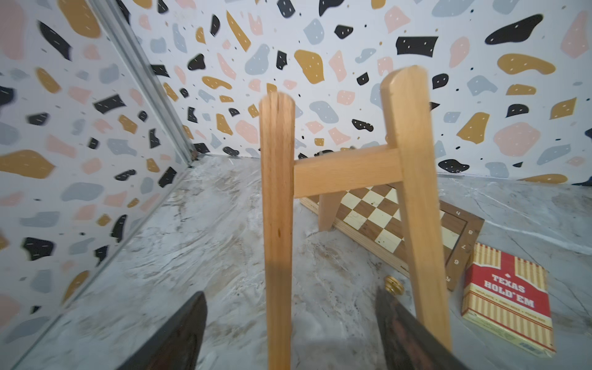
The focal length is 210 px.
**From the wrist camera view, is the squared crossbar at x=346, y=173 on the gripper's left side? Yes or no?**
No.

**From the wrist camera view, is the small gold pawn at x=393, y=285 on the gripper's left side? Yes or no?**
No.

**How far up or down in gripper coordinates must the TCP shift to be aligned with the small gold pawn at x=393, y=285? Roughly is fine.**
Move the gripper 13 cm down.

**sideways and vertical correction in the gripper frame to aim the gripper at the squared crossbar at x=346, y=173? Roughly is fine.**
It's 3 cm right and 4 cm up.

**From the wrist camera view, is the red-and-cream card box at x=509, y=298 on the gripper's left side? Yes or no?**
No.

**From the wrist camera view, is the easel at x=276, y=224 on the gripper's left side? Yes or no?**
Yes.

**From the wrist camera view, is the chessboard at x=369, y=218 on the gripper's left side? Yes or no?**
No.

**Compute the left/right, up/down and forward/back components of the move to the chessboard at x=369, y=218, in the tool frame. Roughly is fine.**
The gripper should go 11 cm right, 9 cm down and 19 cm forward.

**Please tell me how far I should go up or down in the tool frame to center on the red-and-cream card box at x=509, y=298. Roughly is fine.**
You'd move 12 cm down.

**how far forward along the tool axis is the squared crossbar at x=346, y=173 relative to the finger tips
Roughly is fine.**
4 cm more.

